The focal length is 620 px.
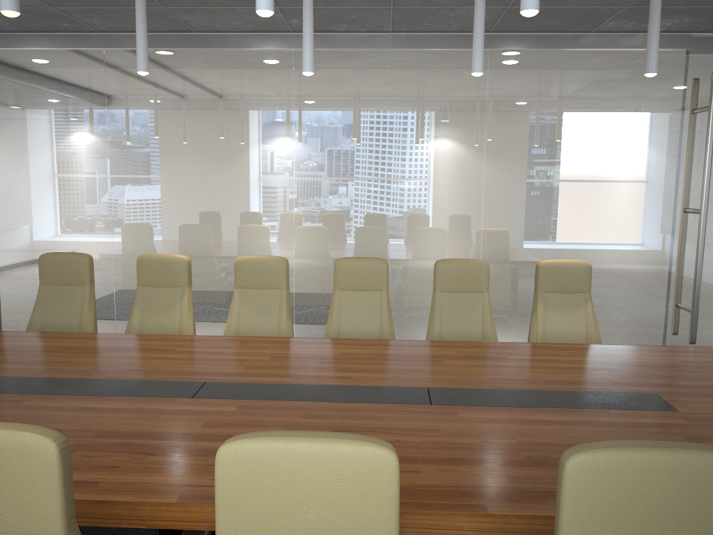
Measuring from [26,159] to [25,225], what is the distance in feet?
2.33

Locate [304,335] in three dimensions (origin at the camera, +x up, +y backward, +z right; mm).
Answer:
(-746, -6787, -570)

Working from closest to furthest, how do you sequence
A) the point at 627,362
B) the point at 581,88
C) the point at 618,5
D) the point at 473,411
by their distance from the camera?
1. the point at 473,411
2. the point at 627,362
3. the point at 618,5
4. the point at 581,88

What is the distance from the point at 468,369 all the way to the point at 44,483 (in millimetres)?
2634

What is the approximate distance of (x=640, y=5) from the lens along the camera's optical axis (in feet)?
17.1

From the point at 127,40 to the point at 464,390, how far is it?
5.24 meters

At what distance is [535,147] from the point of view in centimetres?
640

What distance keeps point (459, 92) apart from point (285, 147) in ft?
6.19

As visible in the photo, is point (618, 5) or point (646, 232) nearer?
point (618, 5)

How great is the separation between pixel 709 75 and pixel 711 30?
43cm

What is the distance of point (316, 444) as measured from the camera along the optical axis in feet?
4.69

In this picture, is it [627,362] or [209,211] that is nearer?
[627,362]

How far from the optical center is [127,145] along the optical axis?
6.59 m

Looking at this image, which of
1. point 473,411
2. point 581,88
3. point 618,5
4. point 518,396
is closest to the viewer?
point 473,411

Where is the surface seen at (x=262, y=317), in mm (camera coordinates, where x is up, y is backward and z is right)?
(-394, -4889, -747)

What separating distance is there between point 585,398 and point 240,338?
2307mm

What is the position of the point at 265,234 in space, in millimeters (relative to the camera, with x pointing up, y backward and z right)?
(356, -6653, -979)

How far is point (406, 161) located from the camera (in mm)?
6478

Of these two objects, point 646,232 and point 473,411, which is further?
point 646,232

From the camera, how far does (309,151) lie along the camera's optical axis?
6513mm

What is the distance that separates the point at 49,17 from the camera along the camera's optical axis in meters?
5.81

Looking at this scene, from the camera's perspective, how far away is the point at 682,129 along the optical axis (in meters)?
6.31

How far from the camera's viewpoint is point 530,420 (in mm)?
2907
